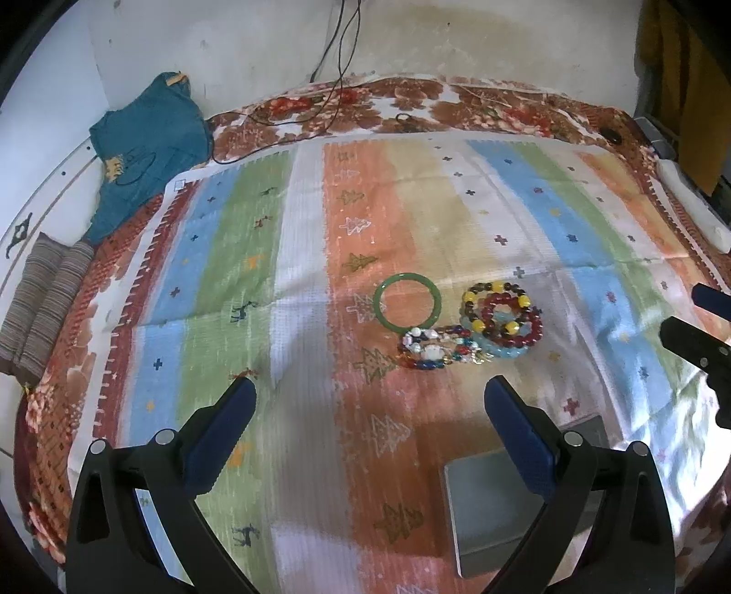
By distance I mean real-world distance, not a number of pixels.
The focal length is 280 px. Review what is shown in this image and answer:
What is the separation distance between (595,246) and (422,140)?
0.41 meters

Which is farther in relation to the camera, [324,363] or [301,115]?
[301,115]

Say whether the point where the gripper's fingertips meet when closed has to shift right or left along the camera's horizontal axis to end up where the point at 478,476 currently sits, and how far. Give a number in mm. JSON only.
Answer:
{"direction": "right", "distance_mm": 70}

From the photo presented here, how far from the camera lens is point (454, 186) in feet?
1.39

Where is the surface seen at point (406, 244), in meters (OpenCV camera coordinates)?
(0.047, -0.073, 0.353)

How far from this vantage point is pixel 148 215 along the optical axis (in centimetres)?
47.4

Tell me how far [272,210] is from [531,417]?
0.43 m

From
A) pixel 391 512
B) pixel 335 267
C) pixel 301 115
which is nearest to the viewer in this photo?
pixel 391 512

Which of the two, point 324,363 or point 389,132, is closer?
point 324,363

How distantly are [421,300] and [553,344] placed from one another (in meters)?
0.16

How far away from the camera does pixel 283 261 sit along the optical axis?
1.139ft

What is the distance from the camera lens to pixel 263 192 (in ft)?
1.46

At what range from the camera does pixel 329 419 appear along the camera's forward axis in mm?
235

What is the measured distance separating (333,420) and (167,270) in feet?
1.17

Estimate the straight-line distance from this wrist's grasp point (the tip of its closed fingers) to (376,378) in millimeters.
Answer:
134

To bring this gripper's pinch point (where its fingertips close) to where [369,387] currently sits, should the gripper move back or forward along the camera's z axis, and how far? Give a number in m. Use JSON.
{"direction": "forward", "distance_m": 0.123}

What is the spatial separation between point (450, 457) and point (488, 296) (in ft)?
0.59

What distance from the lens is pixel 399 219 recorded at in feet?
1.25

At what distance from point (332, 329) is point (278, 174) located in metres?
0.35

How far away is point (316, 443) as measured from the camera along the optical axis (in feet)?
0.73

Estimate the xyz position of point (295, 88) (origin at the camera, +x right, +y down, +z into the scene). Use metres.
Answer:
(-0.234, -0.668, 0.673)

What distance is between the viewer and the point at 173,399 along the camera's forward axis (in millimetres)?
247

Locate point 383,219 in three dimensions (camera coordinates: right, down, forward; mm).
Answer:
(18, -115, 383)

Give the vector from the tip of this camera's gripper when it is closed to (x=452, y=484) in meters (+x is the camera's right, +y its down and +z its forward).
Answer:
(0.052, 0.082, 0.015)

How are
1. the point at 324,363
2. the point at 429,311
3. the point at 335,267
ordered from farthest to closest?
the point at 335,267 → the point at 429,311 → the point at 324,363

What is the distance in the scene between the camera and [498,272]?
317mm
